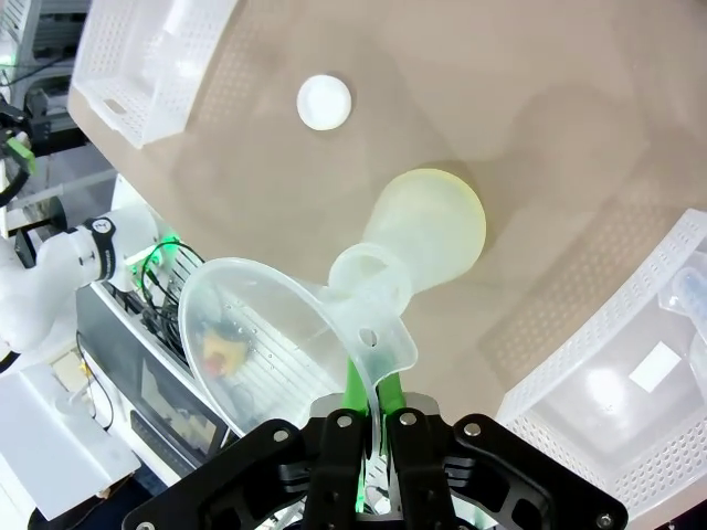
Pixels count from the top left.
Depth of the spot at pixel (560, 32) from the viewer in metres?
Around 0.256 m.

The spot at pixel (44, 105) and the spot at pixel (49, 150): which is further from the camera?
The spot at pixel (49, 150).

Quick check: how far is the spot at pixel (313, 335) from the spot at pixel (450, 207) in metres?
Around 0.199 m.

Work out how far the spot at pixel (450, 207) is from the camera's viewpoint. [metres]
Around 0.321 m.

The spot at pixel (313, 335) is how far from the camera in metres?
Around 0.166 m.

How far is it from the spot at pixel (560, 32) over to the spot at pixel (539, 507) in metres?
Around 0.331 m.

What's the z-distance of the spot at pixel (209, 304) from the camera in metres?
Around 0.164 m.

